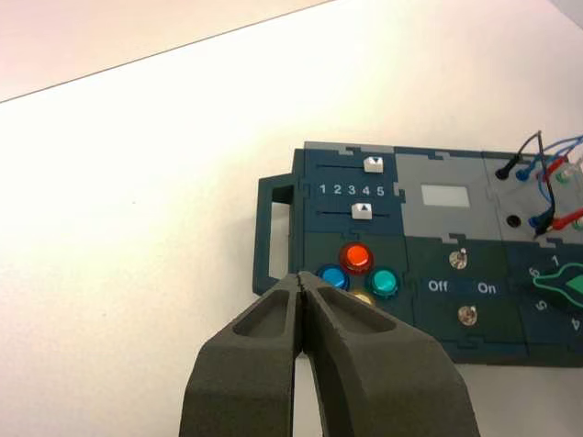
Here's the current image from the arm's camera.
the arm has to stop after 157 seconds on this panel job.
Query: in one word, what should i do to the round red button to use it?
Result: press
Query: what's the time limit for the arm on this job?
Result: 157 seconds
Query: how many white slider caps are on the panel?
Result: two
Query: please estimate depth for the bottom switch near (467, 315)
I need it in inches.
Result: 14
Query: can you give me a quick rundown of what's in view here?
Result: a dark control panel with a handle on its left side is lying on a pale surface. it has colourful round buttons, sliders, metal switches, a blank display and some cables plugged in on the right. dark gripper fingers reach in from the bottom of the view.
